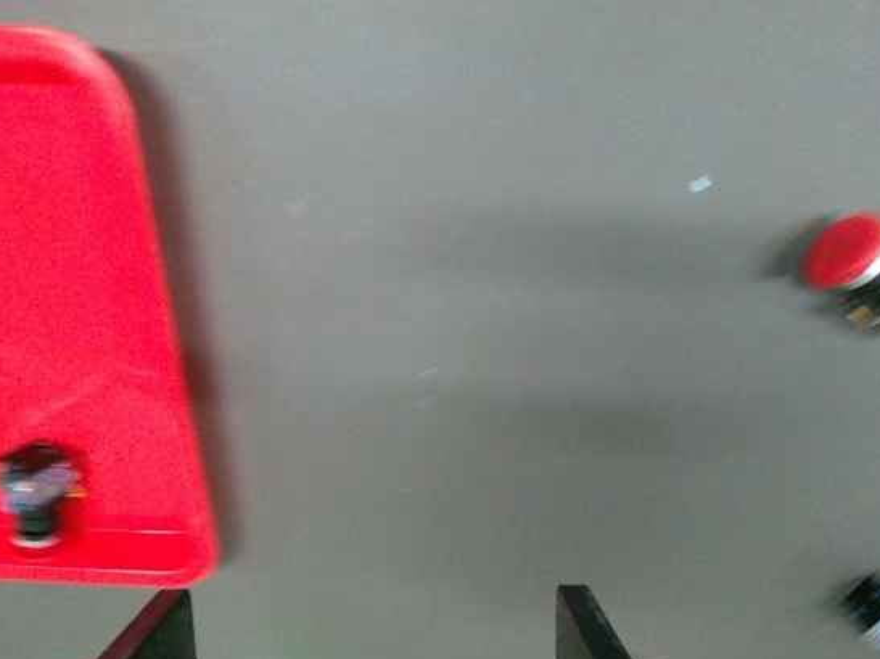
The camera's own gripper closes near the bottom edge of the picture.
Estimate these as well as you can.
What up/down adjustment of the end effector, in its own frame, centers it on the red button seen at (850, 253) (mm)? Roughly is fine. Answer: Up: 118 millimetres.
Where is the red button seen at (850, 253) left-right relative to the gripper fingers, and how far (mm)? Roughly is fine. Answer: Right: 220 millimetres.
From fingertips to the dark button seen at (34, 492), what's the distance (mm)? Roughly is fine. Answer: 317 millimetres.
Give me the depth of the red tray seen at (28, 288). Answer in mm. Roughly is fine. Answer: 358 millimetres.
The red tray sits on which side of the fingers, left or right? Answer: Left.
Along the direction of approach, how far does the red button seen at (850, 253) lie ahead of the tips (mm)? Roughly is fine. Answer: 146 millimetres.
